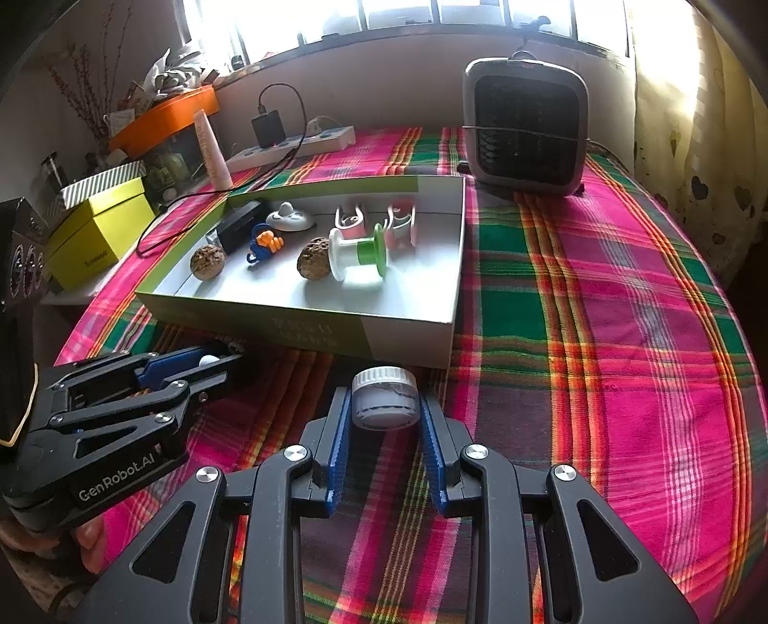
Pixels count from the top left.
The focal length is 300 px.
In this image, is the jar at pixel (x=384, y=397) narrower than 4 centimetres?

yes

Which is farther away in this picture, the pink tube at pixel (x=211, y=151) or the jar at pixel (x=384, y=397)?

the pink tube

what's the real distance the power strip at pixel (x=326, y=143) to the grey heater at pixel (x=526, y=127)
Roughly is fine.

32 centimetres

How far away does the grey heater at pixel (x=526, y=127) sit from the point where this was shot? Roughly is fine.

19 centimetres

